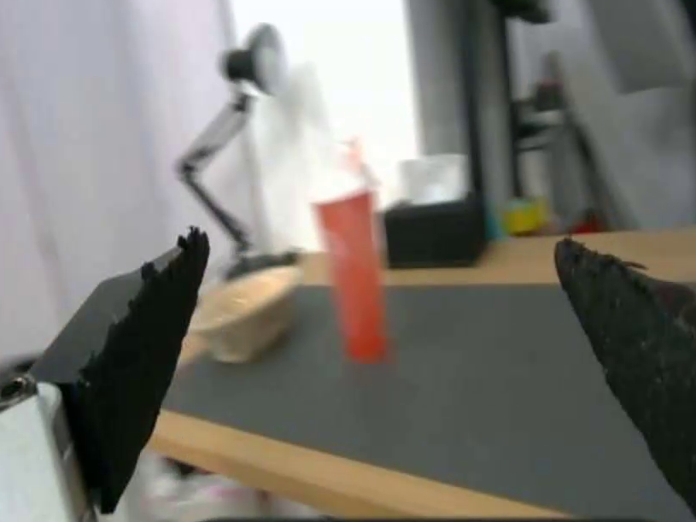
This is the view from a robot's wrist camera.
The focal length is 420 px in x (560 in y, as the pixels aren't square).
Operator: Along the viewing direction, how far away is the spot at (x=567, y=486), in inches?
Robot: 12.9
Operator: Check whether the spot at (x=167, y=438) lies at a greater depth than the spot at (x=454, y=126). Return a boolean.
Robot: False
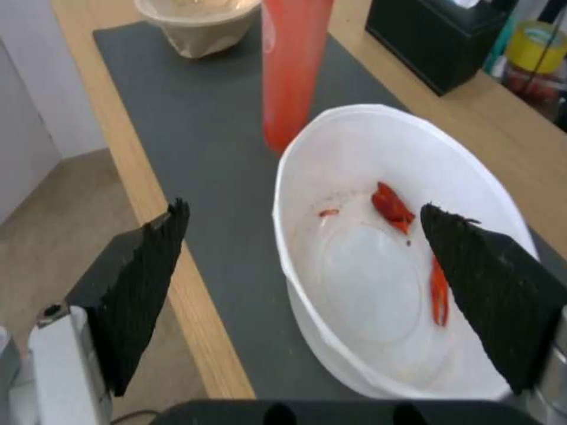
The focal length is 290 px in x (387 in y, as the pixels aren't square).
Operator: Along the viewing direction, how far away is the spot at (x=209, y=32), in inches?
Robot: 17.0
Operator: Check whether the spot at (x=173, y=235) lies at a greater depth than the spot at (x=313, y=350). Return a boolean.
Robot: False
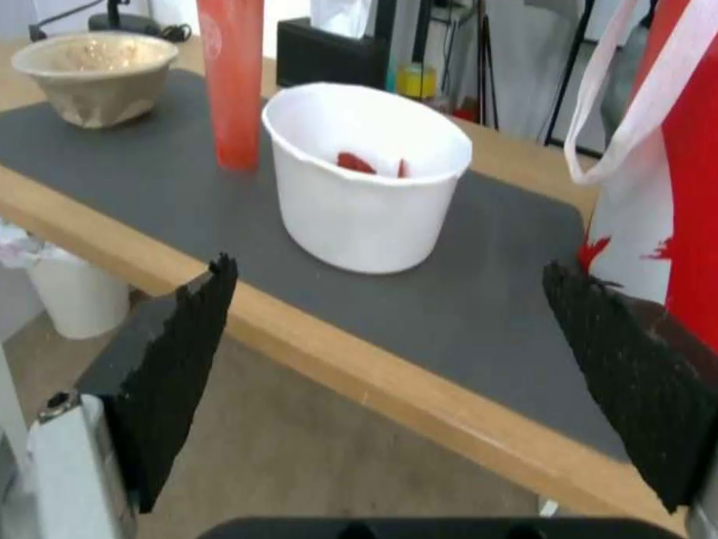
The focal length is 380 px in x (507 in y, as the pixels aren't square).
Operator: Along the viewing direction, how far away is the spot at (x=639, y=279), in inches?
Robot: 11.9
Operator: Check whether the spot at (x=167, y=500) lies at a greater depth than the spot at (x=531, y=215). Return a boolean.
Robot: True
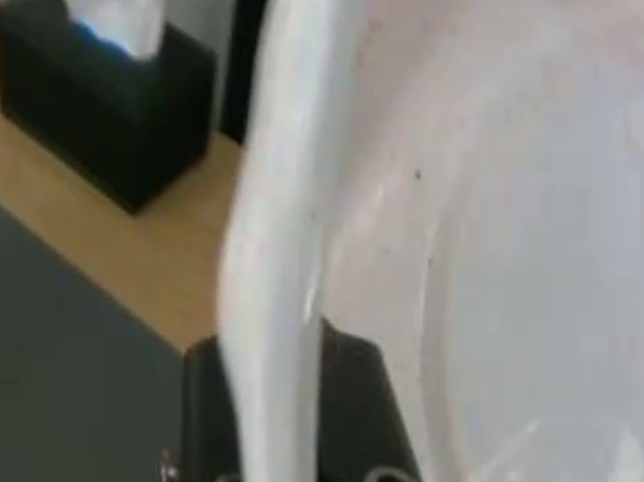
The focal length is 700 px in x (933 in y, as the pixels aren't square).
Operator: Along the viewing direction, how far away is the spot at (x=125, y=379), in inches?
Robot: 21.6
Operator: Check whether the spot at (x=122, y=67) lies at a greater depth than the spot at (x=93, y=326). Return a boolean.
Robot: True
